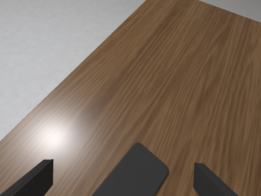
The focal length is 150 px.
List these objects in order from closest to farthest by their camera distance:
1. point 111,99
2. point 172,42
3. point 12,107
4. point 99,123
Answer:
point 99,123 → point 111,99 → point 172,42 → point 12,107

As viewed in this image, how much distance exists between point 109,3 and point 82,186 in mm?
2116

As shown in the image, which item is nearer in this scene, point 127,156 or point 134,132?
point 127,156

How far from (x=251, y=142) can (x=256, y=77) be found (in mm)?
178

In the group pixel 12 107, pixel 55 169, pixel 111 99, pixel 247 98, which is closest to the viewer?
pixel 55 169

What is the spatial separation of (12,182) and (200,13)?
0.636 m

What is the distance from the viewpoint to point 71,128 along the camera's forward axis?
10.76 inches

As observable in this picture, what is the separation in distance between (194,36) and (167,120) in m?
0.285

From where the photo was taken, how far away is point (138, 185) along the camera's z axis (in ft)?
0.751

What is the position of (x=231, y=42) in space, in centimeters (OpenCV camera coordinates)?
(29.4, -16.2, 43.1)

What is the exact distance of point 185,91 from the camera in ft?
1.094

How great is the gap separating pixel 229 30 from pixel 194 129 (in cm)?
36.6

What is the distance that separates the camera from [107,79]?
33.3cm

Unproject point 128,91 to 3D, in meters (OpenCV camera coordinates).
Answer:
(-0.005, -0.015, 0.322)

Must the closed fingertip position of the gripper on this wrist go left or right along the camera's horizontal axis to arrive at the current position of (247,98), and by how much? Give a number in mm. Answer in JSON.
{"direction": "right", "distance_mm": 269}

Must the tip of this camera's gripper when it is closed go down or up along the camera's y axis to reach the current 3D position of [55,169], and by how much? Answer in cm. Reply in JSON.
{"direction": "down", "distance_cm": 6.8}

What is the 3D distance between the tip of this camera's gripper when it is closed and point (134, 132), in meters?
0.186

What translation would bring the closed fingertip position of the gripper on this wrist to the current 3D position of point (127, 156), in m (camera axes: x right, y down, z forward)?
(-0.001, 0.050, 0.156)

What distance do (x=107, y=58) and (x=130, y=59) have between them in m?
0.055

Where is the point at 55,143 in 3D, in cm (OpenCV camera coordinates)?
(-13.0, 8.0, 25.8)

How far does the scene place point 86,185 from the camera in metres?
0.231

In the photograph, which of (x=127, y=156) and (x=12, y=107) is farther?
(x=12, y=107)

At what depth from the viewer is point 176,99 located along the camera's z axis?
1.051 ft

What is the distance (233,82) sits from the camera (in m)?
0.356

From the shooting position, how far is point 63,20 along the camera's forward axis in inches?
64.62

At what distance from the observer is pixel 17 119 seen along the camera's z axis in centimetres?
106.3
